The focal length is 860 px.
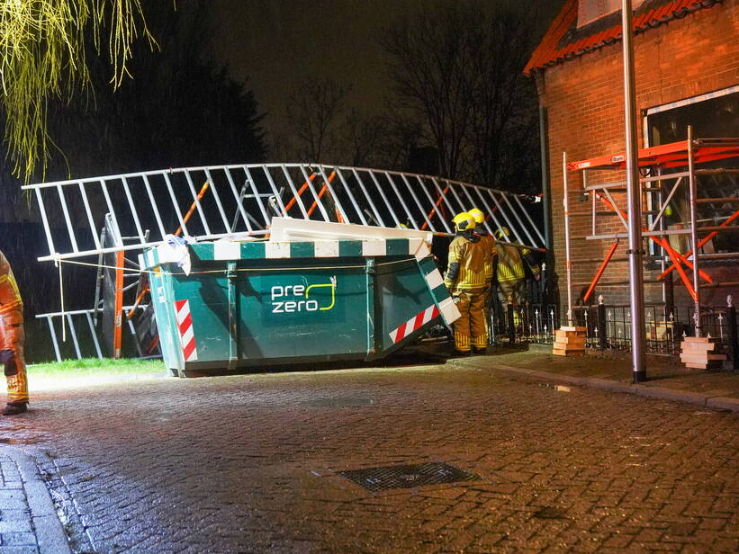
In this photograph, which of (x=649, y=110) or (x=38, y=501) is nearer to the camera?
(x=38, y=501)

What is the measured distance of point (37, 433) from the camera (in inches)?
274

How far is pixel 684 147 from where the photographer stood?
1060cm

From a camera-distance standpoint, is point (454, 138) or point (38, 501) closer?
point (38, 501)

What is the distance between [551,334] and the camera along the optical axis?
14.6 m

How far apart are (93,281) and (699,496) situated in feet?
79.8

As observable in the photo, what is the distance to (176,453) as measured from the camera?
6.03 m

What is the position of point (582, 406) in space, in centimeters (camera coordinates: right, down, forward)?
(197, 120, 801)

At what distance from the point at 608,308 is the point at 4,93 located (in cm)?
878

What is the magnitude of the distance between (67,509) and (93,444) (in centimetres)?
175

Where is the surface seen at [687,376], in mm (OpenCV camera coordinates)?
(3442, 1078, 9425)

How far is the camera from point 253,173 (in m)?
34.2

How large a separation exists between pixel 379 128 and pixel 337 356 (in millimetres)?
28581

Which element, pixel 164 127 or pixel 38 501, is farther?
pixel 164 127

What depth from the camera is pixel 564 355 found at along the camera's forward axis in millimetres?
11788

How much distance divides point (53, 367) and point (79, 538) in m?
9.24

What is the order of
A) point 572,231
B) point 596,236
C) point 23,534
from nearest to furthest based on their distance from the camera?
point 23,534 < point 596,236 < point 572,231

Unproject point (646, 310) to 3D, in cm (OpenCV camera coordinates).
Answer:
(433, 53, 1357)

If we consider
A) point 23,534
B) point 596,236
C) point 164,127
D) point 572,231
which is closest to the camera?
point 23,534

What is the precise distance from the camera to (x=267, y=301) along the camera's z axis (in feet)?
35.7

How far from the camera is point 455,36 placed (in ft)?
118

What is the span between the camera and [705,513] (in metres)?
4.53

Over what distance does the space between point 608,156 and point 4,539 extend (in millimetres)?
11066
